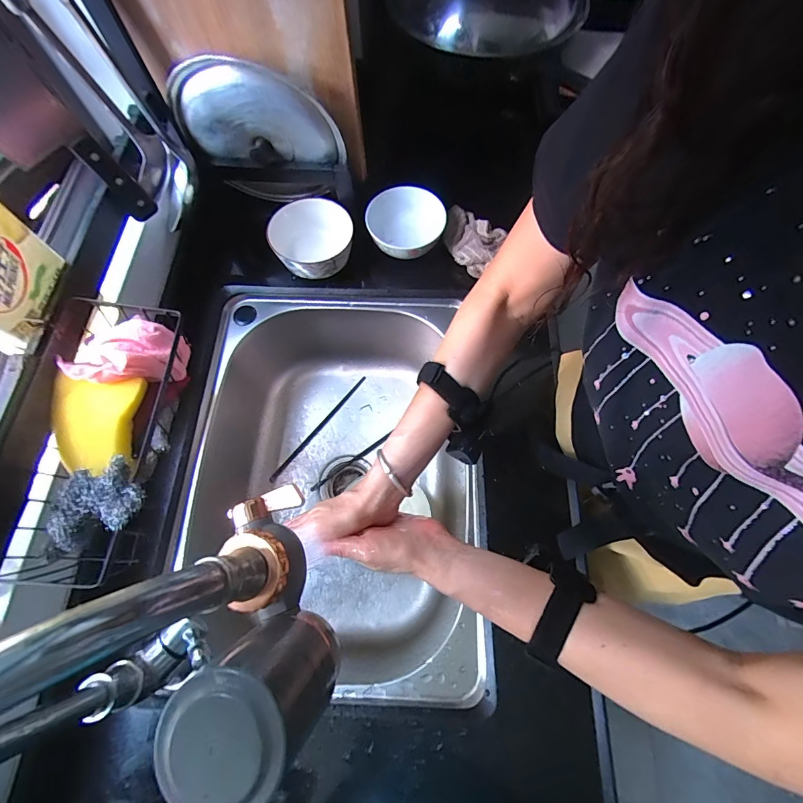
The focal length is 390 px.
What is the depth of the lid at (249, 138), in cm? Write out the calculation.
Edge pixels: (171, 70), (350, 199)
Physical size ≈ 30.8 cm
Apparent size = sqrt((350 - 171)^2 + (199 - 70)^2) = 221 px
Depth = focal length * physical size / apparent size = 390 * 30.8 / 221 = 54.4 cm
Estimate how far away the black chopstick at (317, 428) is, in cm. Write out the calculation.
Edge pixels: (365, 377), (270, 481)
Physical size ≈ 27.6 cm
Apparent size = sqrt((365 - 270)^2 + (481 - 377)^2) = 141 px
Depth = focal length * physical size / apparent size = 390 * 27.6 / 141 = 76.3 cm
